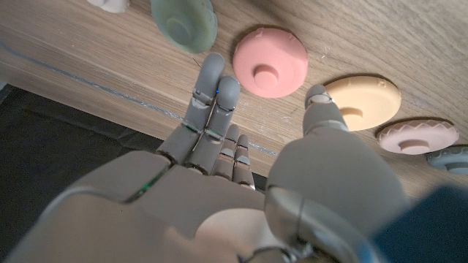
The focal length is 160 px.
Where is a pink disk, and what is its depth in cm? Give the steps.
Location: (270, 62)
Edges: (233, 62), (307, 62)
Size in pixels = 307 − 233 = 74 px
Actual size ≈ 7.7 cm
Depth = focal length × actual size / size in pixels = 160 × 7.7 / 74 = 16.6 cm
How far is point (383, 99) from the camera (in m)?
0.173
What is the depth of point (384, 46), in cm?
14.5
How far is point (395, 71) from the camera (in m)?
0.161
